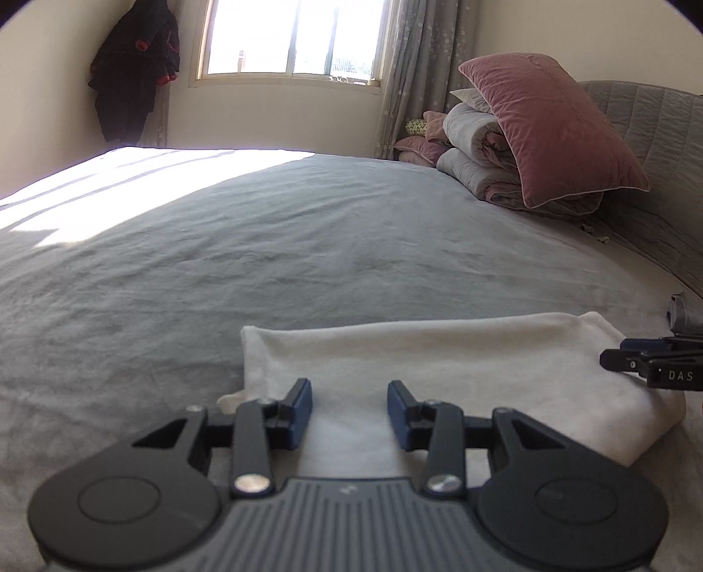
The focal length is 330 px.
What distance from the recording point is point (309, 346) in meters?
0.186

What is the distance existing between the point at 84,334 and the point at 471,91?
137.2cm

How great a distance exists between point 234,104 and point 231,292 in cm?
238.7

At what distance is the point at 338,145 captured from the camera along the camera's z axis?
2220 millimetres

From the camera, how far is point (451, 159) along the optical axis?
45.06 inches

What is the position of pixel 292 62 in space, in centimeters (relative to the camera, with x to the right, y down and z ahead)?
(-42.0, -187.3, 195.0)

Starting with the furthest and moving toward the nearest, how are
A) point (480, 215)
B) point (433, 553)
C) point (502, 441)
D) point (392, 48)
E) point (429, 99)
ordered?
1. point (429, 99)
2. point (392, 48)
3. point (480, 215)
4. point (502, 441)
5. point (433, 553)

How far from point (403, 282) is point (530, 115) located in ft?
2.499

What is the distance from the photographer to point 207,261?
315 millimetres

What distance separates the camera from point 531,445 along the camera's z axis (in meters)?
0.078

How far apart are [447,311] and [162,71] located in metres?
2.395

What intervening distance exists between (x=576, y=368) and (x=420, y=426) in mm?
173

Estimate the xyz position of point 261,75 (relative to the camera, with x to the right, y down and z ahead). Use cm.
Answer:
(-64.1, -172.5, 190.8)

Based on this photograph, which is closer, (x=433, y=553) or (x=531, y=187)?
(x=433, y=553)

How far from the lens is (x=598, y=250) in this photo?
63.1 cm

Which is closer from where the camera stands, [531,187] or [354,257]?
[354,257]

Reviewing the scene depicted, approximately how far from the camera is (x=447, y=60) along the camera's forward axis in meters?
1.820

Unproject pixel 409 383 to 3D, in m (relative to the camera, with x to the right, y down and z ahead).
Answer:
(0.033, 0.040, 0.174)

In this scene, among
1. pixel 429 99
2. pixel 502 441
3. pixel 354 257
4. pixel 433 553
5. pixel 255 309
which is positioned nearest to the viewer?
pixel 433 553

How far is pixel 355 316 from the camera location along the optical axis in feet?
0.872

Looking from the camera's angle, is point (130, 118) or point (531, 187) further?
point (130, 118)

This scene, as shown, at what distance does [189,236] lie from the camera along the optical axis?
36.4 cm

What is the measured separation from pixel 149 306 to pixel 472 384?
247 millimetres
